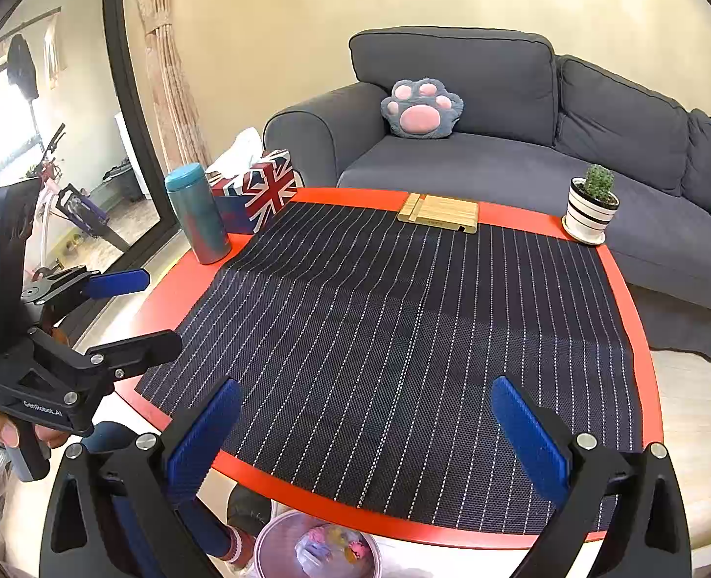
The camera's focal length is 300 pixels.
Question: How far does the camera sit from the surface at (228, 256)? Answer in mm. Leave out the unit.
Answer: 462

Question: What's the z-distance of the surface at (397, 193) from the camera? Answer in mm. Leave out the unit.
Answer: 552

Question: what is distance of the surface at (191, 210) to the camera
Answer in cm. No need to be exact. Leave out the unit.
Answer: 39

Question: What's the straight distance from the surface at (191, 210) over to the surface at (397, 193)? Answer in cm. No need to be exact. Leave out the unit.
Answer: 37

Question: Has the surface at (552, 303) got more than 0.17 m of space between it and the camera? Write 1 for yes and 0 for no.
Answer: 1

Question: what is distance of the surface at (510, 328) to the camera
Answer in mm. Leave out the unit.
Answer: 302

